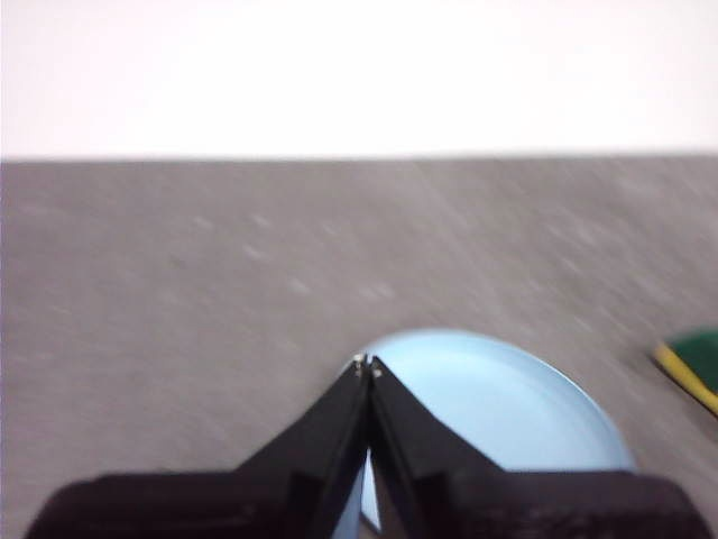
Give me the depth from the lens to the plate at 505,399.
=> The depth is 0.402 m.
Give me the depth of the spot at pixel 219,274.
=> The depth is 0.510 m.
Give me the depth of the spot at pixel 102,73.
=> The depth is 0.646 m.
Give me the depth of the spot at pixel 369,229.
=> The depth is 0.619 m.
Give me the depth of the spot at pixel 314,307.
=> The depth is 0.482 m.
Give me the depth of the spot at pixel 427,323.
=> The depth is 0.478 m.
